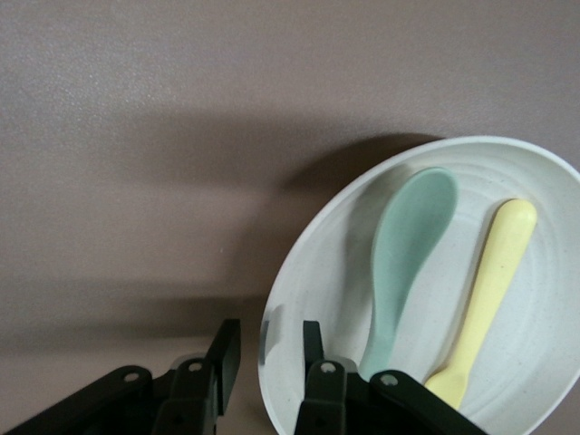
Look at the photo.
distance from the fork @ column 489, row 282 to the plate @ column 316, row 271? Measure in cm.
9.9

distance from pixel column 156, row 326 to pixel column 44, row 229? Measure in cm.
6.5

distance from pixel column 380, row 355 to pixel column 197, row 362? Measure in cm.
9.8

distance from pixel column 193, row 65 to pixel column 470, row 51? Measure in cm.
13.1

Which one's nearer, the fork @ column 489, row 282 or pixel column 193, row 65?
pixel column 193, row 65

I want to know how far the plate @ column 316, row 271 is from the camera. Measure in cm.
17.6

